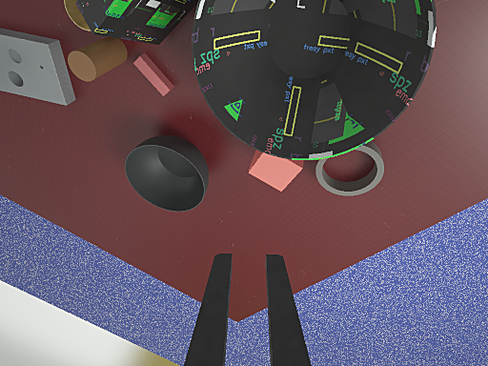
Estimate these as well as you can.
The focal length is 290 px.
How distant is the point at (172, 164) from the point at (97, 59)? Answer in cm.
20.8

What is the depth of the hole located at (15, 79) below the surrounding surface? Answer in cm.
1.6

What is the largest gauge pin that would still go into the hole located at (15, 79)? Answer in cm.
2.5

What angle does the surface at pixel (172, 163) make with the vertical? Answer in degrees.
90

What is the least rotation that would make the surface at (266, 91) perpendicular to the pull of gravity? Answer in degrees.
56

